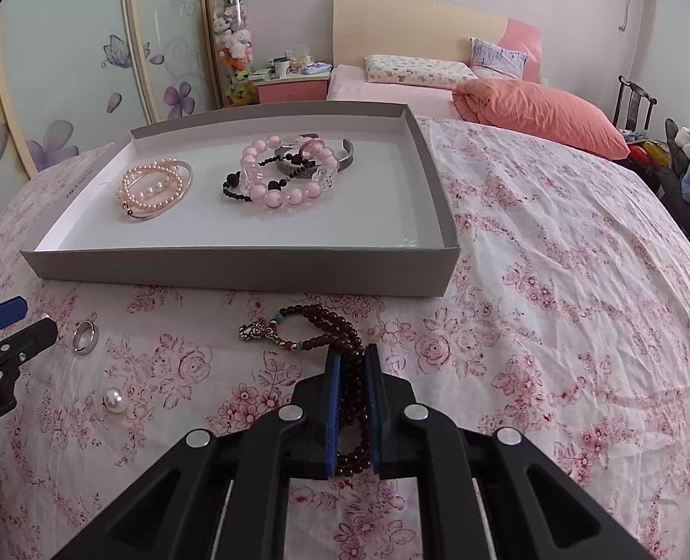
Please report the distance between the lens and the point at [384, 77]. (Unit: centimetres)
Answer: 135.7
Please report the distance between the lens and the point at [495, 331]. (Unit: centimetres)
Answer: 13.5
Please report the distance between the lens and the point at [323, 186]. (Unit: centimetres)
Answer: 20.0
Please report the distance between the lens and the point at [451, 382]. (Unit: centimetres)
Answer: 12.1
